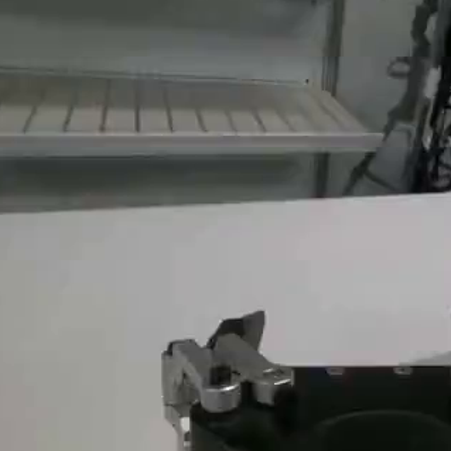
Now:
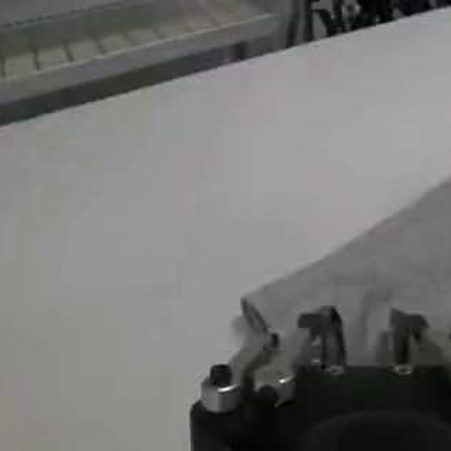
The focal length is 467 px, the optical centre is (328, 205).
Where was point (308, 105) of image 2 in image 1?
[445, 288]
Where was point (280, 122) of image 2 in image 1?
[416, 305]
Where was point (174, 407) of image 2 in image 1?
out of view
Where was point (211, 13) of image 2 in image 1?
[315, 115]
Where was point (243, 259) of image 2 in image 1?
out of view
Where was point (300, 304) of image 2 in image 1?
out of view
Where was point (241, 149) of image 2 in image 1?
[372, 333]
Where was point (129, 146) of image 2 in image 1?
[242, 286]
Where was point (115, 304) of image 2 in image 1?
out of view
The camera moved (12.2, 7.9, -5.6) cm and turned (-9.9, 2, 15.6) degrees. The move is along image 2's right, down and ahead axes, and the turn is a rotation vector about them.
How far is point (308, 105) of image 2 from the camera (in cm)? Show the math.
Same point in image 1: (445, 288)
Lens distortion: small
Without the rotation = (445, 288) rotated by (9.9, -2, -15.6) degrees = (434, 176)
Disparity in x = 434 - 308 = 126 px
Pixels from centre = 434 - 328 = 106 px
Depth = (focal length × move right - pixels from centre × move ahead) / disparity = (467 × 12.2 - 106 × (-5.6)) / 126 = (5697.4 - (-593.6)) / 126 = 6291 / 126 = 49.9 cm
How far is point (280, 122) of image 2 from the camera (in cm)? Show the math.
Same point in image 1: (416, 305)
Lens distortion: small
Without the rotation = (416, 305) rotated by (9.9, -2, -15.6) degrees = (410, 199)
Disparity in x = 410 - 280 = 130 px
Pixels from centre = 410 - 328 = 82 px
Depth = (focal length × move right - pixels from centre × move ahead) / disparity = (467 × 12.2 - 82 × (-5.6)) / 130 = (5697.4 - (-459.2)) / 130 = 6156.6 / 130 = 47.4 cm
